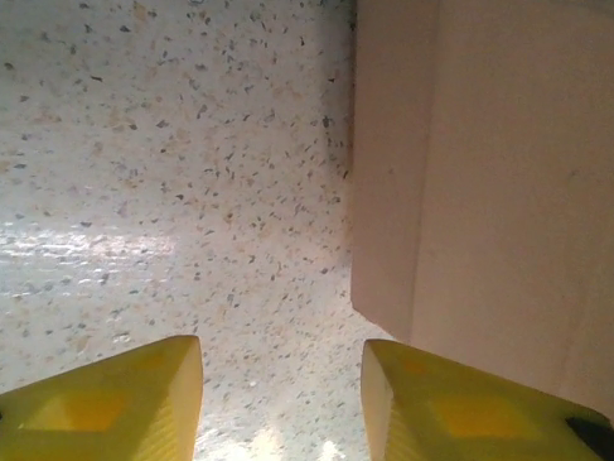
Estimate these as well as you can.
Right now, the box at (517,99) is 8 cm from the gripper tips.
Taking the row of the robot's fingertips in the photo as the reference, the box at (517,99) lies above it.
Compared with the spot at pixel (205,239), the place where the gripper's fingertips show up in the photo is lower.
